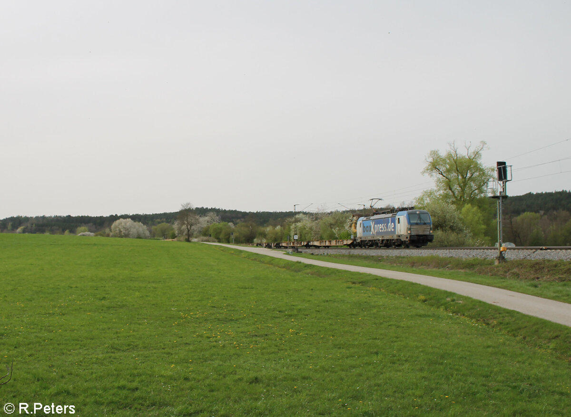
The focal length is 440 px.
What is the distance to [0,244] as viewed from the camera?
1998 inches

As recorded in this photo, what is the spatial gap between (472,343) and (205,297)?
33.1 feet

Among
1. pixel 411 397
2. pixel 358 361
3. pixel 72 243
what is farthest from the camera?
pixel 72 243

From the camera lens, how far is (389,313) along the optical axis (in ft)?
49.1

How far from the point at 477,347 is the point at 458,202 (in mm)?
58512

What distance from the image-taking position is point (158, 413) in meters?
6.66

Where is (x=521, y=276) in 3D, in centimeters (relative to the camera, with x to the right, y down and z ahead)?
(1232, 356, 2294)

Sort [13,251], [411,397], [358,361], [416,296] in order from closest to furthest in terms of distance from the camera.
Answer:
[411,397] → [358,361] → [416,296] → [13,251]

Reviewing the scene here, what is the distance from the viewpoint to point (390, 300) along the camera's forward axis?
17.9 metres

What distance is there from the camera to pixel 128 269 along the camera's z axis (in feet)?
96.6

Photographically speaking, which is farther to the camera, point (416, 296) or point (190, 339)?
point (416, 296)

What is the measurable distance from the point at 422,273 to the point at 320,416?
22.2 m

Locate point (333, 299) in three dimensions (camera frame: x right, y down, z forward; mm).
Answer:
(1936, 3663, 17594)

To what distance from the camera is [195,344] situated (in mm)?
10406

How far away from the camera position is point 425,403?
753cm

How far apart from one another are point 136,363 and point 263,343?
3148mm

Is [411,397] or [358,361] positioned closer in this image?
[411,397]

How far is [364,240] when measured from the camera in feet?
191

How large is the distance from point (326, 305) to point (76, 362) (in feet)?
31.2

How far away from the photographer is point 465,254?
31.3 meters

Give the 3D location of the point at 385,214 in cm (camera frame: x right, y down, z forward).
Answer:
(1152, 66, 5047)

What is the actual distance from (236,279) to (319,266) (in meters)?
10.9

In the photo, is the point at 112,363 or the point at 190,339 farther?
the point at 190,339
